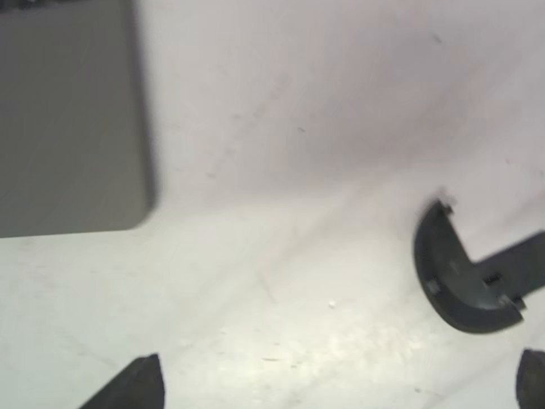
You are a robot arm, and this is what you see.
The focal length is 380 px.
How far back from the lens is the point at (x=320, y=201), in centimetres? 16.4
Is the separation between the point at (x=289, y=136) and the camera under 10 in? Yes.
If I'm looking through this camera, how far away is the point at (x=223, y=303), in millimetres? 186
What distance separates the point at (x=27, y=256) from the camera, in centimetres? 21.3
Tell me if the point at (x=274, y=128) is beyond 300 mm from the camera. No.
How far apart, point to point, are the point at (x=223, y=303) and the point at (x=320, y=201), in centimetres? 6.4
